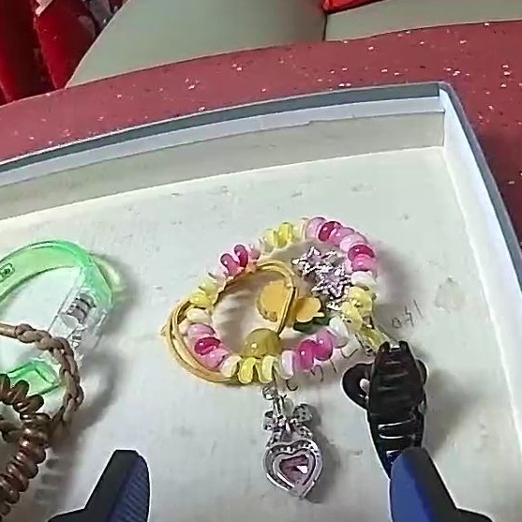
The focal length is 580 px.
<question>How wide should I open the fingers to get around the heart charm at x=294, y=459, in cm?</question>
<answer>about 1.9 centimetres</answer>
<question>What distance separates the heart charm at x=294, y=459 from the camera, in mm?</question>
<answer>about 177 millimetres</answer>
